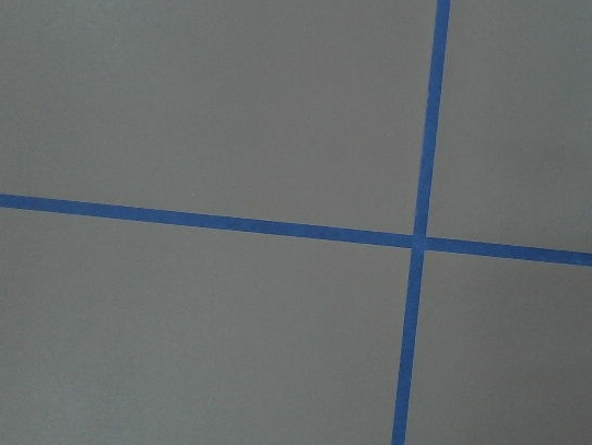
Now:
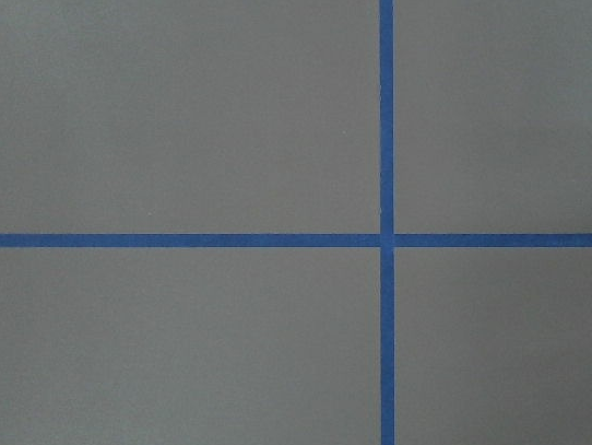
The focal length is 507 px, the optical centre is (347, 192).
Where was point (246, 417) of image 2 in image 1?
[266, 397]
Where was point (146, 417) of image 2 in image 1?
[170, 387]
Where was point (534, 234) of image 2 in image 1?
[561, 251]
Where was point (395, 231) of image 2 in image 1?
[428, 234]
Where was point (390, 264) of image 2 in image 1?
[419, 265]
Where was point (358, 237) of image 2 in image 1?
[391, 237]
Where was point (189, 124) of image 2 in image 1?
[239, 110]
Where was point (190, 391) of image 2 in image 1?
[215, 367]
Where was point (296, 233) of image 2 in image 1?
[332, 226]
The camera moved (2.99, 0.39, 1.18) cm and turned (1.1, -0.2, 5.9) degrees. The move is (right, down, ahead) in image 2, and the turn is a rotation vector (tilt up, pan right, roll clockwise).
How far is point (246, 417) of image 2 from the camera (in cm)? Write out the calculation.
Match in image 1: (266, 397)
Lens distortion: small
Corrected for the turn = (266, 397) rotated by (-1.1, 0.2, -5.9) degrees = (289, 416)
Shift in x = 289 - 246 = 43 px
Pixels from centre = 289 - 347 = -58 px
Depth = (focal length * move right - pixels from centre * move ahead) / shift = (507 * 2.99 - (-58) * 1.18) / 43 = (1515.93 - (-68.44)) / 43 = 1584.37 / 43 = 36.8 cm
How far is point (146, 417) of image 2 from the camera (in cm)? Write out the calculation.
Match in image 1: (170, 387)
Lens distortion: small
Corrected for the turn = (170, 387) rotated by (-1.1, 0.2, -5.9) degrees = (192, 415)
Shift in x = 192 - 146 = 46 px
Pixels from centre = 192 - 347 = -155 px
Depth = (focal length * move right - pixels from centre * move ahead) / shift = (507 * 2.99 - (-155) * 1.18) / 46 = (1515.93 - (-182.9)) / 46 = 1698.83 / 46 = 36.9 cm
